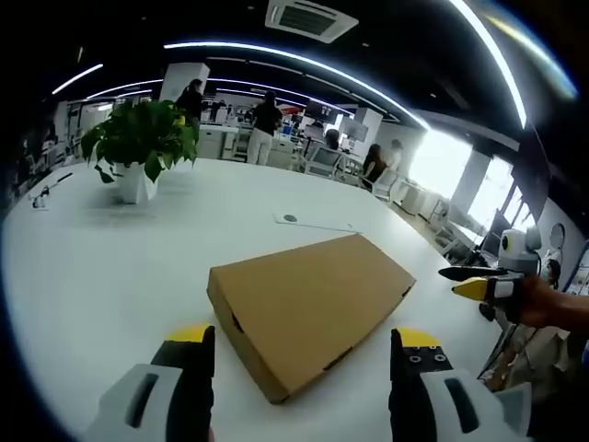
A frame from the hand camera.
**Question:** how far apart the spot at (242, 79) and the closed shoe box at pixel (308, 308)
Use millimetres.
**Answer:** 6032 millimetres.

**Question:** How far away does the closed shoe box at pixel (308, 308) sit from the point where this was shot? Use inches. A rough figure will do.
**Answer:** 8 inches.

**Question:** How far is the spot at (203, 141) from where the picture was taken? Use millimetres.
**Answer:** 2429 millimetres.

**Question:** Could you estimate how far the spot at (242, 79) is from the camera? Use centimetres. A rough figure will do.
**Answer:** 386 centimetres.

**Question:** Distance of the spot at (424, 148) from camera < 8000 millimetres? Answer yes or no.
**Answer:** Yes.

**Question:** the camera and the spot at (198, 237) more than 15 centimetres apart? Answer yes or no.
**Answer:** Yes.

